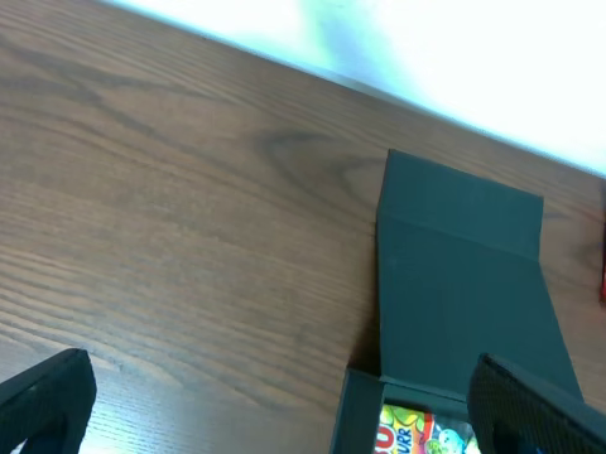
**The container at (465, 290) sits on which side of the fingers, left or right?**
Easy: right.

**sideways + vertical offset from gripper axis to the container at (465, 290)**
Move 18.8 cm right and 16.6 cm down.

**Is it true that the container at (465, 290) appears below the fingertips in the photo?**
No.

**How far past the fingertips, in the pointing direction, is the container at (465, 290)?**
27.1 cm or so.

